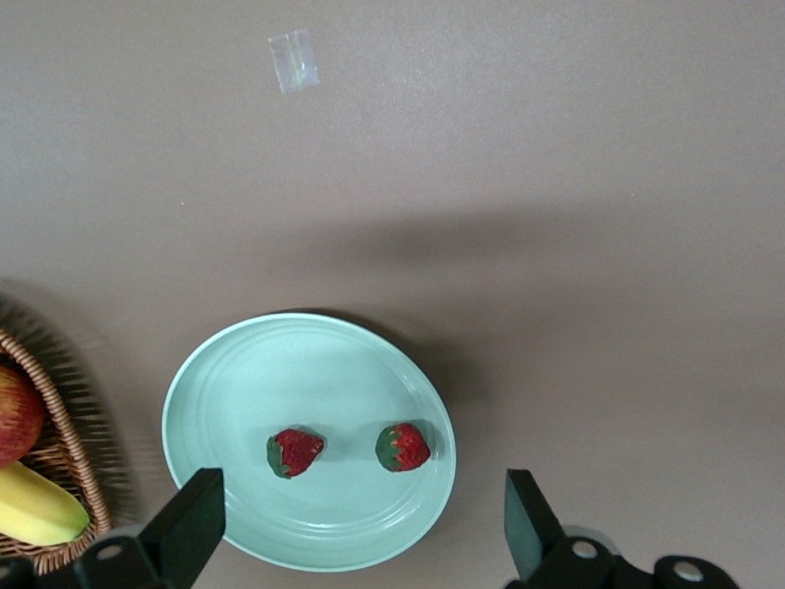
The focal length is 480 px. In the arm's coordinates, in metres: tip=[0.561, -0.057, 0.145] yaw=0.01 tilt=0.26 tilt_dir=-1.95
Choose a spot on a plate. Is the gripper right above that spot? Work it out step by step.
Plate: pixel (221, 382)
Spot straight below the gripper: (402, 322)
Error right in the image ≈ -0.125 m
Error up in the image ≈ -0.044 m
Image right, in the arm's axes = (cos(yaw), sin(yaw)) = (cos(0.01), sin(0.01)) = (1.000, 0.010)
Image up, in the arm's axes = (-sin(yaw), cos(yaw)) = (-0.010, 1.000)
Move = error right × image right + error up × image up = -0.125 × (1.000, 0.010) + (-0.044) × (-0.010, 1.000) = (-0.125, -0.045) m
New position = tip + move = (0.561, -0.057) + (-0.125, -0.045) = (0.436, -0.102) m
Length of the move = √((-0.125)² + (-0.045)²) = 0.133 m
Lined up (within 0.02 m)? 0.133 ≥ 0.02, so no
